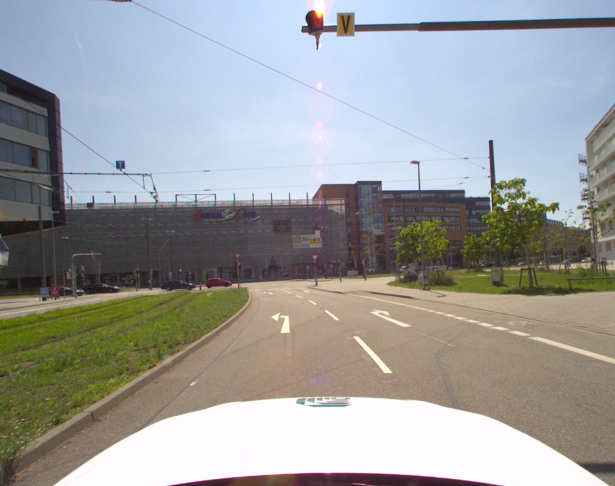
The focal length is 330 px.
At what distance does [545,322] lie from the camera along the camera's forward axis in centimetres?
865

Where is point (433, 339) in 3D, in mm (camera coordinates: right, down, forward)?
(2714, 2067, 6920)

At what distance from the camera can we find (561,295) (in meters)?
13.3

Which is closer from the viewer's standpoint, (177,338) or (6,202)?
(177,338)

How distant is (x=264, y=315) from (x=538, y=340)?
9.29 m

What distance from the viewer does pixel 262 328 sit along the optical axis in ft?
31.5

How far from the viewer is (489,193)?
713 inches

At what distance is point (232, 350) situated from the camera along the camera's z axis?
6800 mm

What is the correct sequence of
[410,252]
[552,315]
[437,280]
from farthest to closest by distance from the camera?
[410,252] → [437,280] → [552,315]

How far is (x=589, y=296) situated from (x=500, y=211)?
635cm

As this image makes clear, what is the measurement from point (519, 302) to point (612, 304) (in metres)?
2.79

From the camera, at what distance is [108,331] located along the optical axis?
9735 millimetres

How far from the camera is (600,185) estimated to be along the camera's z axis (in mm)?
51086

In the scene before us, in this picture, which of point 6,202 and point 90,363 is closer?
point 90,363

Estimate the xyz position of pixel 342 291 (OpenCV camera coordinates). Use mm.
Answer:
(2945, 4020, 27455)

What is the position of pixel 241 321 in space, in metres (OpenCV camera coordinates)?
(-2.22, 2.67, 11.22)

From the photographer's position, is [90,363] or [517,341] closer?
[90,363]

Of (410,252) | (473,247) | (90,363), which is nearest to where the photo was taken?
(90,363)

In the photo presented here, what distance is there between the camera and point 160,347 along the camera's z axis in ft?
19.8

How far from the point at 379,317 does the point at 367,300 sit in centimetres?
757

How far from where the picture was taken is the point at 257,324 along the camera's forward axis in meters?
10.3

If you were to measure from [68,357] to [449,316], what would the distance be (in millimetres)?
9914

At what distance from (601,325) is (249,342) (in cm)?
829
